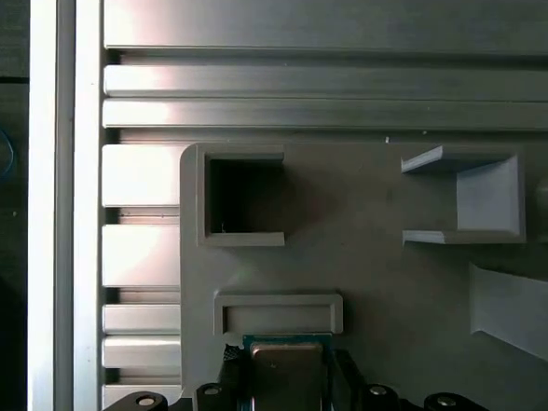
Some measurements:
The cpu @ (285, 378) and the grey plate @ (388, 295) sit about 0.066 m from each other.
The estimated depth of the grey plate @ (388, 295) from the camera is 0.178 m.
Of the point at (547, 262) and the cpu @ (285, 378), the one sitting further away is the point at (547, 262).
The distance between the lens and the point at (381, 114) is 0.189 m.
